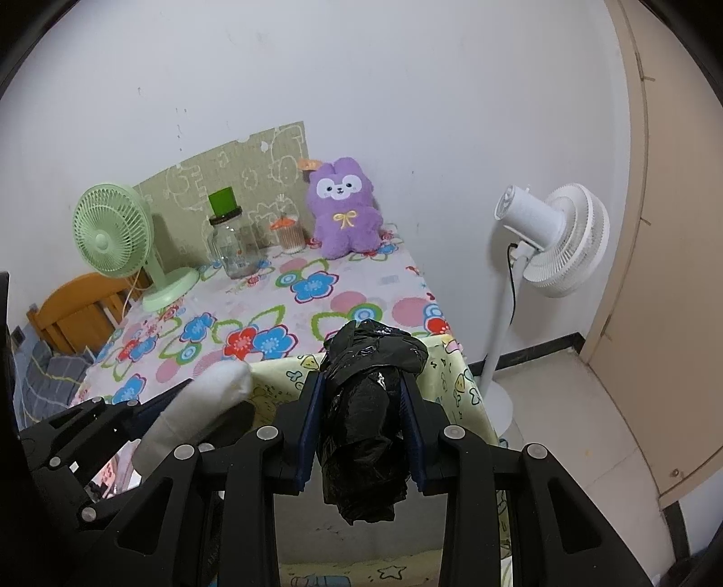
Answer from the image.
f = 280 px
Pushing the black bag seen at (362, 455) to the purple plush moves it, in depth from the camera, farther
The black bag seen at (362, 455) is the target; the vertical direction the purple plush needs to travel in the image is down.
